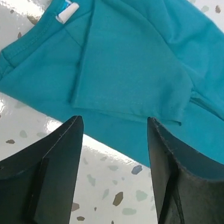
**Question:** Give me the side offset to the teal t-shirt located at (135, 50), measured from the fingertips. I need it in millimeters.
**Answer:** right 20

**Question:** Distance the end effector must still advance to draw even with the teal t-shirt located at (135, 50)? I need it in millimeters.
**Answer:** 143

